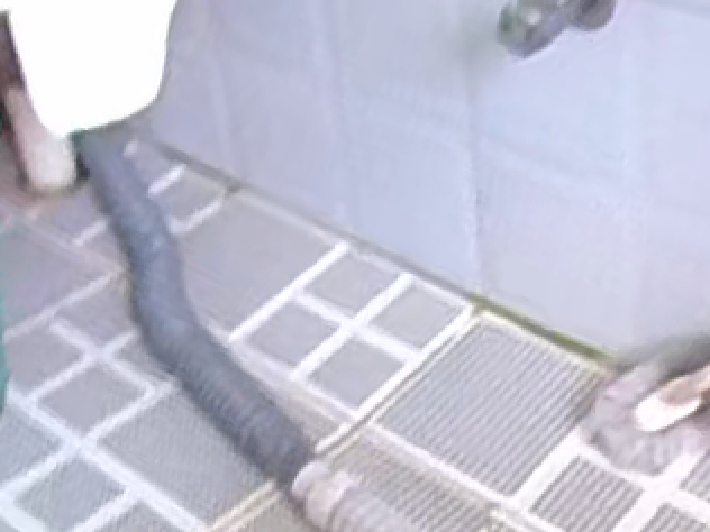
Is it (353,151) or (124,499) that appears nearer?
(124,499)

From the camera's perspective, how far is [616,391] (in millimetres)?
921

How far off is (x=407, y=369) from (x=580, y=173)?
0.21 metres

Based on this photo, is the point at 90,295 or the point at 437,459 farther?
the point at 90,295

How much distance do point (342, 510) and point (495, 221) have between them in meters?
0.26

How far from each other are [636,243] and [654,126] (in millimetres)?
106

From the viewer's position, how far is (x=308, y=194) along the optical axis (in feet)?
3.91

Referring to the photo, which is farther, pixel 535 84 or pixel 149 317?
pixel 149 317

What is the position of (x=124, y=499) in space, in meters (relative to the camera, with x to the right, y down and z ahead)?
(-0.163, 0.166, 0.940)

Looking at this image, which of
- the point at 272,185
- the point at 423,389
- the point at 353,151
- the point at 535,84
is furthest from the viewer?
the point at 272,185

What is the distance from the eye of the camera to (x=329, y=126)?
3.676 ft

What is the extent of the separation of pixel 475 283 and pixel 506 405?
11.7 cm

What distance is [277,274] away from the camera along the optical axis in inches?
44.35

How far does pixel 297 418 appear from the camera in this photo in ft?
3.21

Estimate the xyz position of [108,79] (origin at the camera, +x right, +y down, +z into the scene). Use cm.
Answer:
(-13.9, -10.6, 75.5)

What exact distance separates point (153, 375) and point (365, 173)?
0.24 m

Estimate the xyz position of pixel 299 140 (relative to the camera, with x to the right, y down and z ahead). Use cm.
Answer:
(-4.8, -11.1, 116.0)

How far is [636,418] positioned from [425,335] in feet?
0.70

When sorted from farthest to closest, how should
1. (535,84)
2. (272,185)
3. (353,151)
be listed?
(272,185)
(353,151)
(535,84)

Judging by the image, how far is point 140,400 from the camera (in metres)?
1.03

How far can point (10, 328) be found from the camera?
108.4 cm

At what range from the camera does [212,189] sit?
4.118 ft

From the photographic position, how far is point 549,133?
931 millimetres
